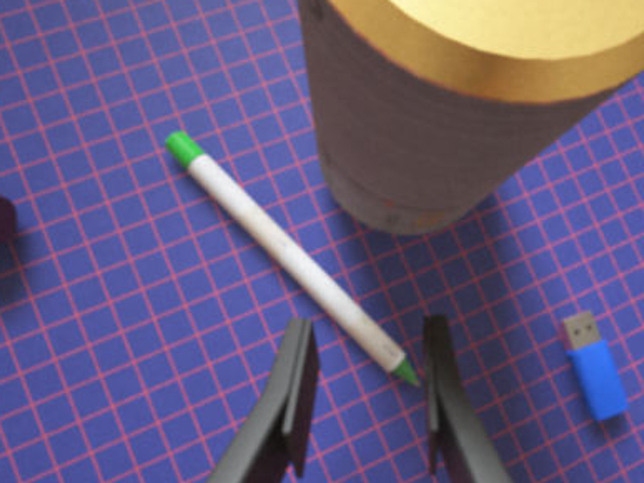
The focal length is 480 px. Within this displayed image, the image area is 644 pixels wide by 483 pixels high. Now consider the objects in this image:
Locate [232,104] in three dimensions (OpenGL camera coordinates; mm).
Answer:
(-32, 51, -189)

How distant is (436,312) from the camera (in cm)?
17.5

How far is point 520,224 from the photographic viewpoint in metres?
0.178

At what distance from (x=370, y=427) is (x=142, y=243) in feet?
0.340

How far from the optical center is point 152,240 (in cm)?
18.3

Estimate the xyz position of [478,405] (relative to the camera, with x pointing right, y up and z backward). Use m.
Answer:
(0.058, -0.061, -0.169)

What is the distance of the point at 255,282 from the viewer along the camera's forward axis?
0.179 meters

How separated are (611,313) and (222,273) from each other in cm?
14.9

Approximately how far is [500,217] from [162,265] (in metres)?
0.126

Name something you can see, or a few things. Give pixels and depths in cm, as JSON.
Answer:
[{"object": "USB stick", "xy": [593, 367], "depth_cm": 16.1}, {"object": "can", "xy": [471, 64], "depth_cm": 6.1}, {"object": "pen", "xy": [290, 257], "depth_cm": 17.1}]

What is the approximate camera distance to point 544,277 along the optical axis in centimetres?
17.5

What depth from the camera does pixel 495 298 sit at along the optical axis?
0.175 m

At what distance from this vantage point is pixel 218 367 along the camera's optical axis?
0.575ft

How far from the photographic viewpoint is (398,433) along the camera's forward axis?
0.169m
